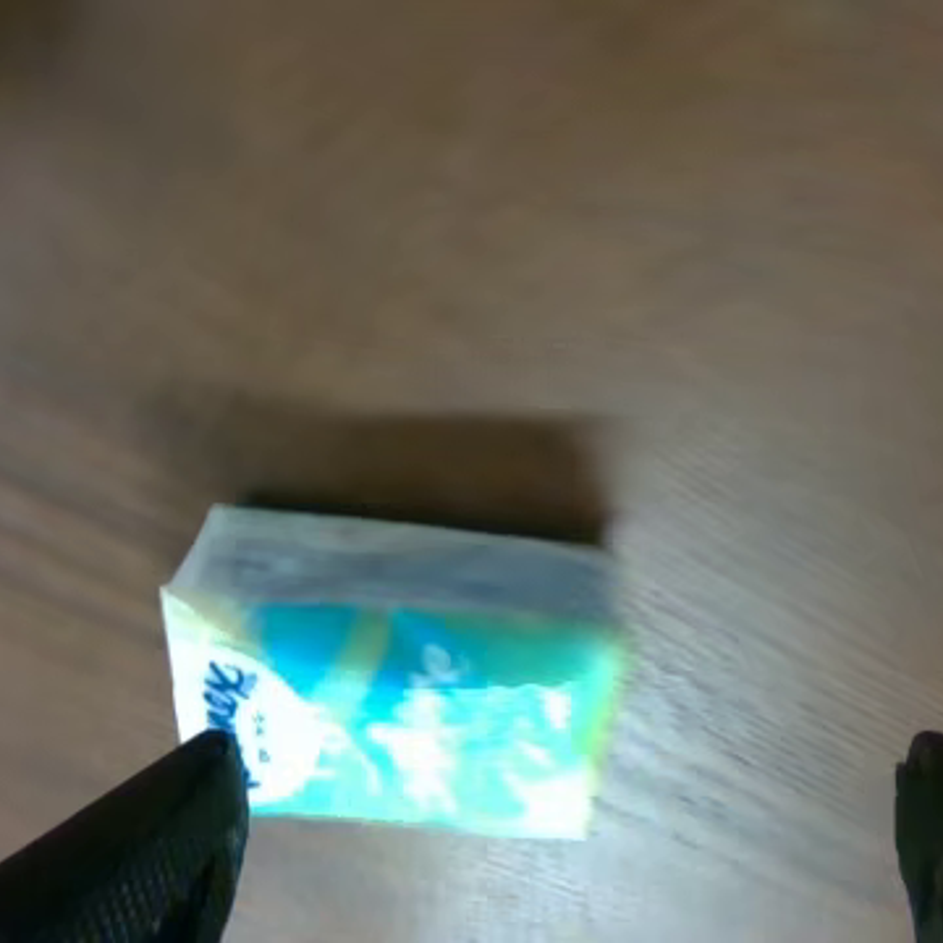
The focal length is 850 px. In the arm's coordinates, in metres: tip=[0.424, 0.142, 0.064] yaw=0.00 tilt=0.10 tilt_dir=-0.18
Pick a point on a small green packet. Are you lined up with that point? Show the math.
Small green packet: pixel (399, 674)
Spot straight below the gripper: (529, 498)
Gap right in the image ~ -0.022 m
Gap up in the image ~ -0.013 m
Image right, in the arm's axes = (cos(yaw), sin(yaw)) = (cos(0.00), sin(0.00)) = (1.000, 0.000)
Image up, in the arm's axes = (-sin(yaw), cos(yaw)) = (0.000, 1.000)
Move = gap right * image right + gap up * image up = -0.022 * (1.000, 0.000) + (-0.013) * (0.000, 1.000) = (-0.022, -0.013) m
New position = tip + move = (0.424, 0.142) + (-0.022, -0.013) = (0.402, 0.129) m
Distance to move = sqrt((-0.022)**2 + (-0.013)**2) = 0.026 m
Lined up (within 0.02 m)? 0.026 >= 0.02, so no
